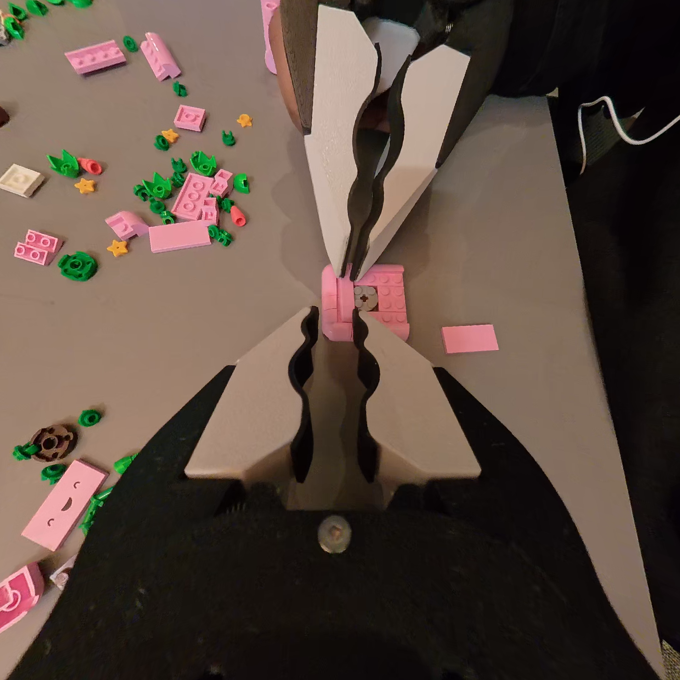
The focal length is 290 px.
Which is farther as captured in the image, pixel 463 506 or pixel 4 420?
pixel 4 420

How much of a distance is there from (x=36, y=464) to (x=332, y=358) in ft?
0.471

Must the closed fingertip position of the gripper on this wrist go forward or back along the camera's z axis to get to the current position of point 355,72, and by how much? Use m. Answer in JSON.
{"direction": "back", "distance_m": 0.038}

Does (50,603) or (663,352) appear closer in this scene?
(50,603)

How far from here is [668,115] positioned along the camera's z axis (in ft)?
0.578

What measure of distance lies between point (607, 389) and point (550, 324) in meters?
0.048

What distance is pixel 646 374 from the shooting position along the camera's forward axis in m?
0.154

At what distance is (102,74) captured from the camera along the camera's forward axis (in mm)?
195

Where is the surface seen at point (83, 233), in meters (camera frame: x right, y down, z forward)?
(-0.146, -0.060, 0.162)

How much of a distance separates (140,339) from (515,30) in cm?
30.9

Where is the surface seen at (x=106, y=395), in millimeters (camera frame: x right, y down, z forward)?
(-115, 27, 140)

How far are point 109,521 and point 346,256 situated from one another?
128 millimetres

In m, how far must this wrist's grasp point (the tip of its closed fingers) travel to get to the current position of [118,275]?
0.125

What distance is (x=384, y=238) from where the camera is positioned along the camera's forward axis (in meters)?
0.145

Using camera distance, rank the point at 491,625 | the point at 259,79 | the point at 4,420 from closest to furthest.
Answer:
the point at 491,625, the point at 4,420, the point at 259,79

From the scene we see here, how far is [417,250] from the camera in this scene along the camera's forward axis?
0.605 feet

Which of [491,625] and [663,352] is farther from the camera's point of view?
[663,352]

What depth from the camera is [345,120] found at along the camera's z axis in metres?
0.120

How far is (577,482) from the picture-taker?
153mm

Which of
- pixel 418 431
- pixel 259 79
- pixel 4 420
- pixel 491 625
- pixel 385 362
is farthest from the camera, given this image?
pixel 259 79

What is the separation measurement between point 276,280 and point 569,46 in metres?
0.269

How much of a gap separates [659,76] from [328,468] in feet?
1.185

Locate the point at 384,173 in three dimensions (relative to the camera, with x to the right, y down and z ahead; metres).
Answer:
(0.021, -0.077, 0.132)

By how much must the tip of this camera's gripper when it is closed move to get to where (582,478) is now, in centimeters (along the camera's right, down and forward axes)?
(13.1, 8.9, 0.1)

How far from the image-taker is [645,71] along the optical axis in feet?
0.707

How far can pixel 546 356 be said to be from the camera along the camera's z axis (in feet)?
0.567

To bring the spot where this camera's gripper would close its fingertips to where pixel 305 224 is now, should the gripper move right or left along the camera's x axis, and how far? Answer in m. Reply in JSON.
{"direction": "left", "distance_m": 0.022}
